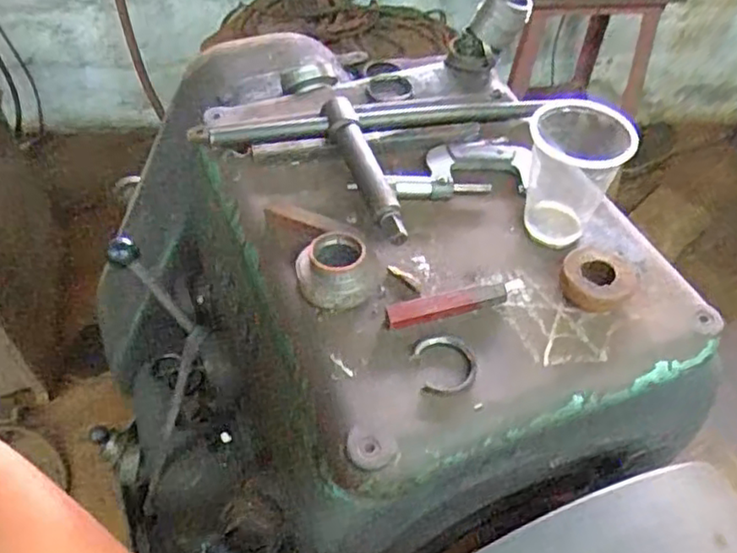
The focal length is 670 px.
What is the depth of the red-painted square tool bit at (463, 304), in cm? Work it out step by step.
Edge pixels: (385, 318), (524, 285)
Physical size: about 9.9 cm
Size in pixels = sqrt((524 - 385)^2 + (318 - 285)^2) = 143 px
Depth = focal length * physical size / size in pixels = 670 * 9.9 / 143 = 46.4 cm
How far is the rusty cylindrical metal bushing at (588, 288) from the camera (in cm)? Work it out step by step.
Edge pixels: (560, 279), (637, 279)
Physical size: about 5.5 cm
Size in pixels = 637 - 560 = 77 px
Depth = focal length * physical size / size in pixels = 670 * 5.5 / 77 = 47.9 cm
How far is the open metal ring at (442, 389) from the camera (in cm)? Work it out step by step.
Edge pixels: (412, 356), (475, 356)
Physical size: about 4.1 cm
Size in pixels = 475 - 412 = 63 px
Depth = focal length * physical size / size in pixels = 670 * 4.1 / 63 = 43.6 cm
